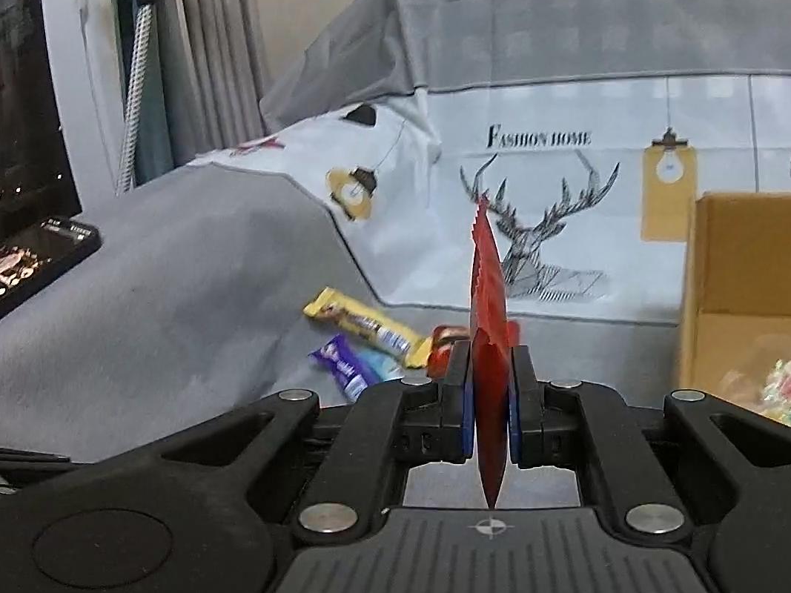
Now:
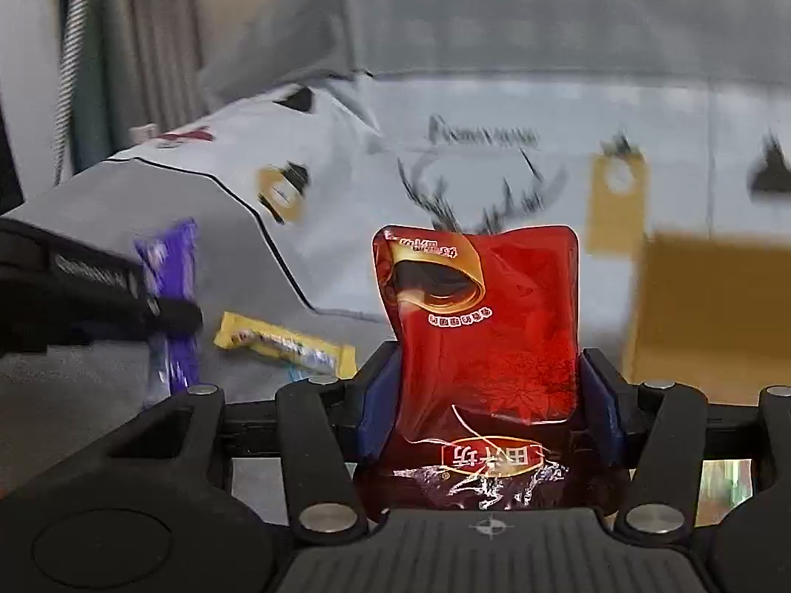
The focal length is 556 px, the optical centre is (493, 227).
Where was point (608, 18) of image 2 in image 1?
[646, 21]
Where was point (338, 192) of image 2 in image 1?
[404, 197]
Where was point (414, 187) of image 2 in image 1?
[475, 190]
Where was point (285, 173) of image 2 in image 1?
[354, 176]
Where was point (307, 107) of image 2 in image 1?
[370, 121]
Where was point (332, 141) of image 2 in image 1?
[397, 150]
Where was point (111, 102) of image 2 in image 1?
[175, 135]
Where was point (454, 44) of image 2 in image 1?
[506, 55]
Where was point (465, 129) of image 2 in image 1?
[522, 134]
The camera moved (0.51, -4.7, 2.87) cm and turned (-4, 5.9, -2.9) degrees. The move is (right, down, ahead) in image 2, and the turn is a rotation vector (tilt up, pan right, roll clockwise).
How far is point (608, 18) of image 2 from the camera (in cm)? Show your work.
Same point in image 1: (646, 21)
Lens distortion: too large to triangulate
Depth ≈ 57.8 cm
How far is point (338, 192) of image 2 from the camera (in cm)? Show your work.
Same point in image 1: (404, 197)
Lens distortion: small
Corrected for the turn = (404, 197) rotated by (4, -5.9, 2.9) degrees = (346, 151)
Parallax in y = 151 - 192 = -41 px
Pixels from centre = 151 - 227 = -76 px
Depth = (focal length * move down - pixels from centre * move ahead) / parallax = (556 * (-4.7) - (-76) * 2.87) / (-41) = (-2613.2 - (-218.12)) / (-41) = -2395.08 / (-41) = 58.4 cm
